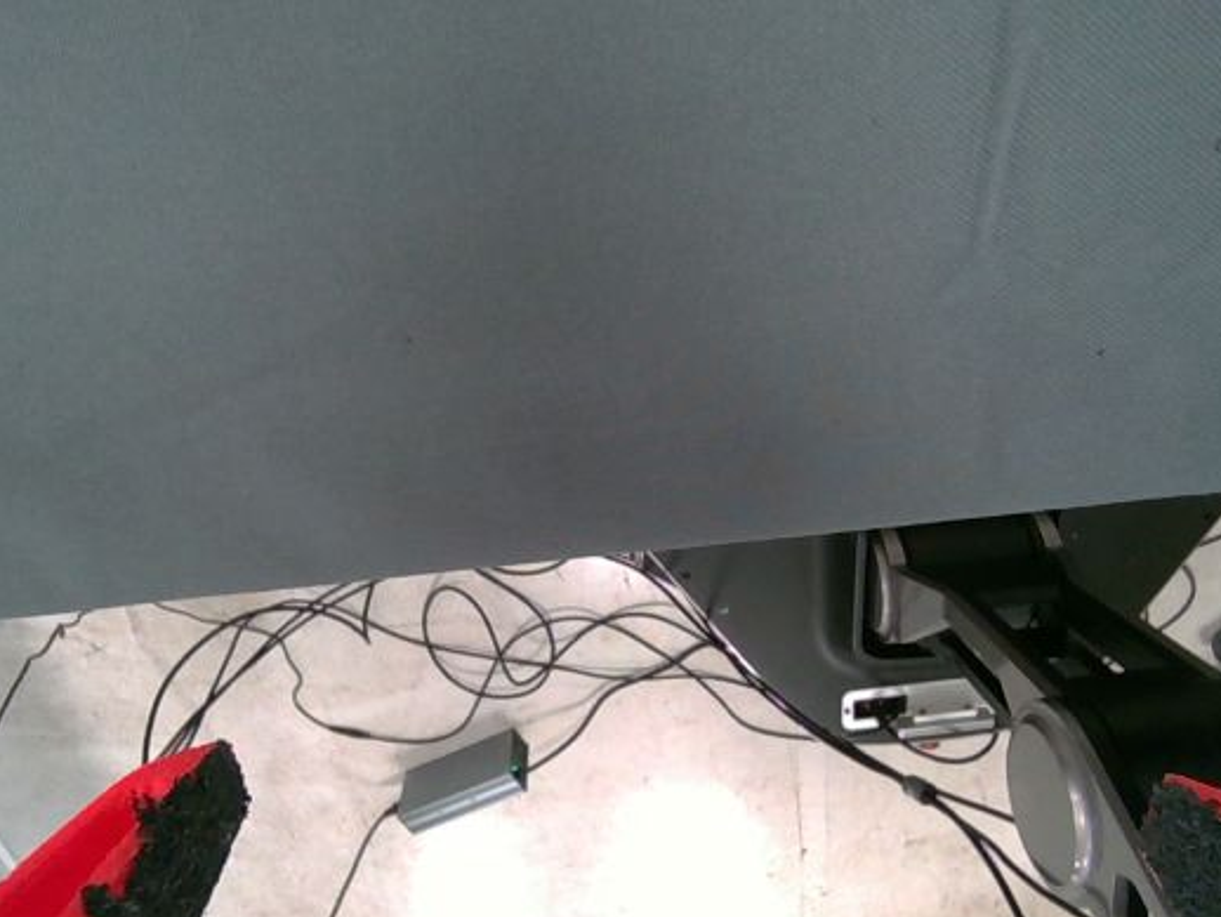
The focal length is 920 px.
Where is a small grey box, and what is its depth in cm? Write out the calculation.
Position in the image: (484, 772)
Edge pixels: (400, 805), (527, 756)
Apparent size = √((527 − 400)² + (805 − 756)²) = 136 px
Real size ≈ 23.3 cm
Depth = focal length × real size ÷ apparent size = 920 × 23.3 ÷ 136 = 157.6 cm
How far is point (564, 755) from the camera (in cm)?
155.8
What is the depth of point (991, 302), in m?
0.205
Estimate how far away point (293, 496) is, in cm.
22.6
